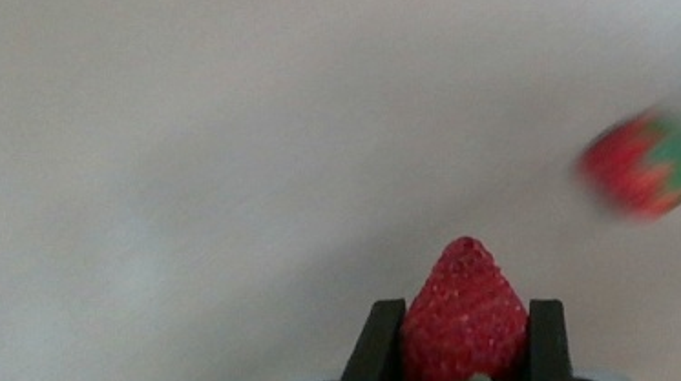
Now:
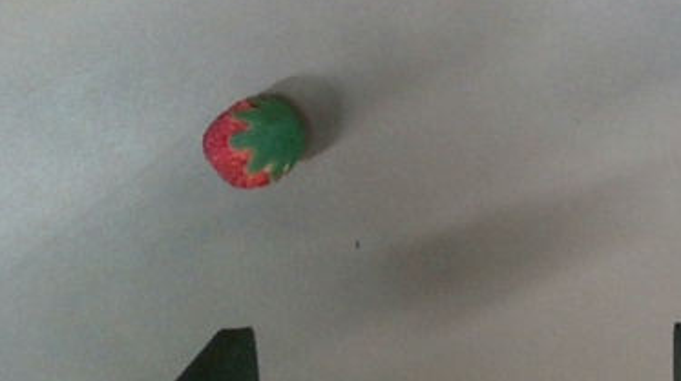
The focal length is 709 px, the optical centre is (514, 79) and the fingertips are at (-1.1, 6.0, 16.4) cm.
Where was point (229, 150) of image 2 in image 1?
[647, 162]
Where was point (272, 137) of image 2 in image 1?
out of view
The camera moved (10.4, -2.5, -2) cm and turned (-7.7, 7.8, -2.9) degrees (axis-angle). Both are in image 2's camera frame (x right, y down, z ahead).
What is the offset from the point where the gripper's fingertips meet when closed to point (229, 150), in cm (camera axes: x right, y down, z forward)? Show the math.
Match in image 1: (647, 162)
Lens distortion: small
Corrected for the turn = (647, 162) rotated by (7.7, -7.8, 2.9) degrees = (546, 70)
Parallax in x = 546 − 229 = 317 px
Pixels from centre = 546 − 514 = 32 px
Depth = (focal length × move right − pixels from centre × move ahead) ÷ parallax = (709 × 10.4 − 32 × (-2)) ÷ 317 = (7373.6 − (-64)) ÷ 317 = 7437.6 ÷ 317 = 23.5 cm
Right of the camera = (x − centre x) × depth ÷ focal length = (229 − 514) × 23.5 ÷ 709 = -9.4 cm
Down from the camera = (y − centre y) × depth ÷ focal length = (150 − 79) × 23.5 ÷ 709 = 2.4 cm
From the fingertips = (right, down, depth) − fingertips = (-9.4, 2.4, 23.5) − (-1.1, 6.0, 16.4) = (-8.3, -3.6, 7.1) cm
Is that point where the fingertips would close? no
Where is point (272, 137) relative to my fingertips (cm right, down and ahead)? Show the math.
Match in image 1: out of view, so can't triangulate
Depth ≈ 24.1 cm
Right of the camera = (x − centre x) × depth ÷ focal length = (272 − 514) × 24.1 ÷ 709 = -8.2 cm
Down from the camera = (y − centre y) × depth ÷ focal length = (137 − 79) × 24.1 ÷ 709 = 2.0 cm
From the fingertips = (right, down, depth) − fingertips = (-8.2, 2.0, 24.1) − (-1.1, 6.0, 16.4) = (-7.1, -4.0, 7.7) cm
Is that point where the fingertips would close? no
